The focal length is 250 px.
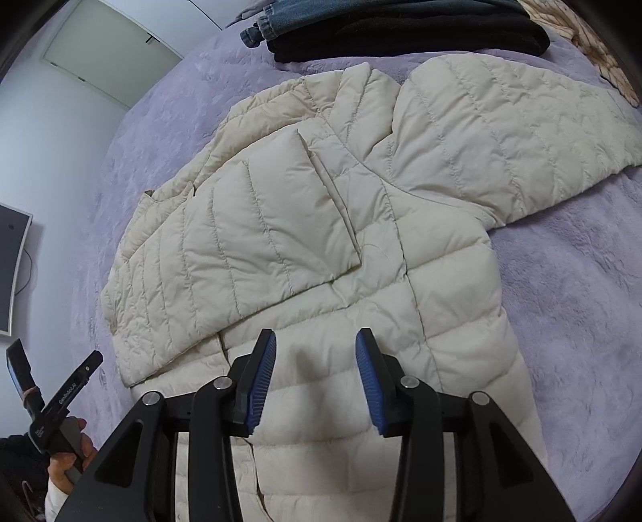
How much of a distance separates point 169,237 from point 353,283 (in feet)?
0.578

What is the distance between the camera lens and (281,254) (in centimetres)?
15.8

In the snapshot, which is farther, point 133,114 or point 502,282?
point 133,114

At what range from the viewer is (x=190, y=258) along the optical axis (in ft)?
0.608

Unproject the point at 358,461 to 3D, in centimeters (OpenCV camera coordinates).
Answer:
(2.6, 10.8, 11.0)

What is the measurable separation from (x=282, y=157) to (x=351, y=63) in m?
0.192

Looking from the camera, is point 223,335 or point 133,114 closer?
point 223,335

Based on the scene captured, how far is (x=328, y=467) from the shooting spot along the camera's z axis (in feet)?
0.381

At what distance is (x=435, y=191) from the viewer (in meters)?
0.129

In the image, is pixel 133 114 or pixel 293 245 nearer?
pixel 293 245

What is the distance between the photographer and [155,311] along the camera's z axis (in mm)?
206

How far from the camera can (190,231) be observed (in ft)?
0.619

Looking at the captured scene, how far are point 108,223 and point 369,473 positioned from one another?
2.313ft

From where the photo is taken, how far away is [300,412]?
0.432 feet

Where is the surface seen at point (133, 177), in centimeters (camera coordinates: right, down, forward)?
(-44.0, -23.8, 45.4)

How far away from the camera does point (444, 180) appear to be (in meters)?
0.126

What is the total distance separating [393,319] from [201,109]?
0.469m
